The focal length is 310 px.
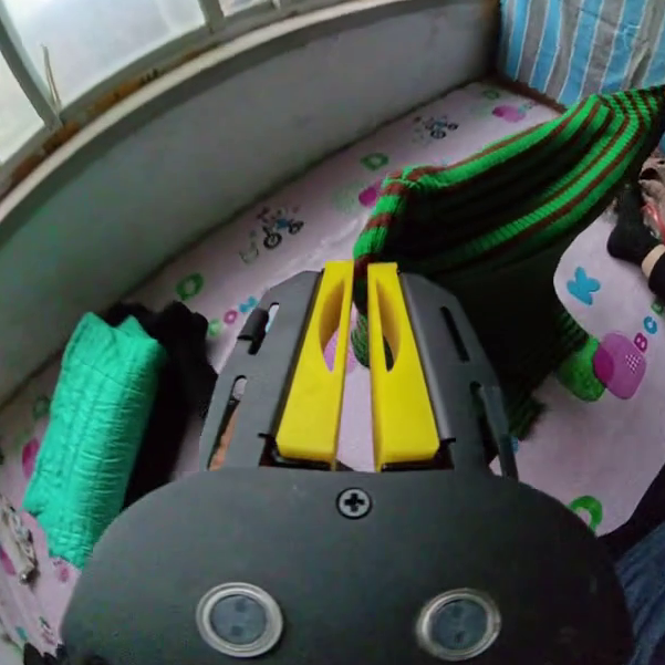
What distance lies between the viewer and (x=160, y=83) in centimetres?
50.9

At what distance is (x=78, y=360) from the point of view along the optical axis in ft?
1.733

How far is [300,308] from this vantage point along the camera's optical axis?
100 millimetres

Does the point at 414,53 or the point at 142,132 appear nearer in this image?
the point at 142,132

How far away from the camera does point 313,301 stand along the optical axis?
0.103m

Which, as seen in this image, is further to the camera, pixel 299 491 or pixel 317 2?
pixel 317 2

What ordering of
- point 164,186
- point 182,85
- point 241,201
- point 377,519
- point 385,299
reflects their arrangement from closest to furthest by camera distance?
1. point 377,519
2. point 385,299
3. point 182,85
4. point 164,186
5. point 241,201

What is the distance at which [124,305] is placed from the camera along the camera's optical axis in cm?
75.4

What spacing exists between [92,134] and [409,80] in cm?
99.5

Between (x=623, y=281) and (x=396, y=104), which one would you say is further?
(x=396, y=104)

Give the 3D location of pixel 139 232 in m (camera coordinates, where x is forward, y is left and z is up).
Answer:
(0.724, 0.527, 0.246)

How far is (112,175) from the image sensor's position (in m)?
0.558

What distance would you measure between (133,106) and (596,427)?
1143mm

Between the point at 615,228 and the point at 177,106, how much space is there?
1.083m

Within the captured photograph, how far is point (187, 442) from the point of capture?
61.4cm

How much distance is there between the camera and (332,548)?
0.048 metres

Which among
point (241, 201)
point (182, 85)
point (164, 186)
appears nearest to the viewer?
point (182, 85)

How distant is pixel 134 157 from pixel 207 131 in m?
0.191

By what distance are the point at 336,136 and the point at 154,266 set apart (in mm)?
703

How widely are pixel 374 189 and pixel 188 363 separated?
25.55 inches

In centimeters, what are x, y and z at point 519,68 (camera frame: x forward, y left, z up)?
(76.8, -73.2, 97.9)

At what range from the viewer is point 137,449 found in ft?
1.722

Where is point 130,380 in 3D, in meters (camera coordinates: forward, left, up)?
(0.516, 0.374, -0.103)
